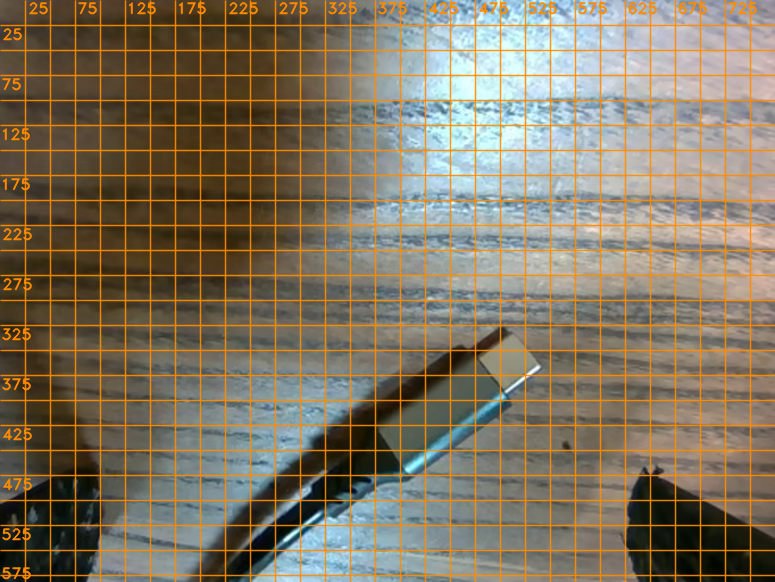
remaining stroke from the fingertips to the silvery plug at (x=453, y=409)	0.7cm
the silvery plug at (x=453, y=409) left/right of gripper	Right
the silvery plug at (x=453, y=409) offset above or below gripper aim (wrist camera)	1.4cm up
